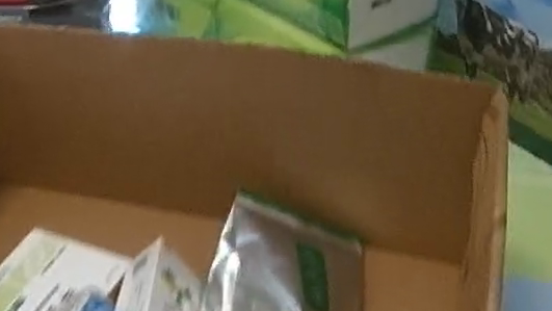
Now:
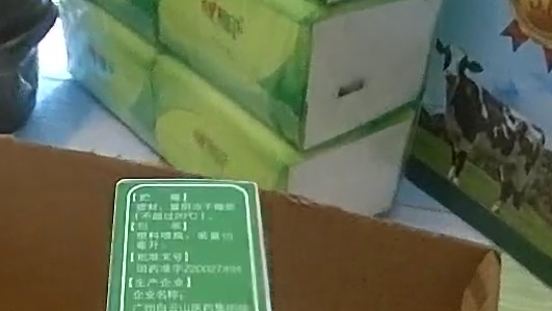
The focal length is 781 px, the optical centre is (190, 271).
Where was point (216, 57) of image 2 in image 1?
out of view
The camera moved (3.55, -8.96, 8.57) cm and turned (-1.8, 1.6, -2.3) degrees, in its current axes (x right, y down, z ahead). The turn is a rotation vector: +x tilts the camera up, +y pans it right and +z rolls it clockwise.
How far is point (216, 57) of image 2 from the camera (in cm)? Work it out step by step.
Match in image 1: out of view, so can't triangulate
Depth by eye ≈ 40.9 cm
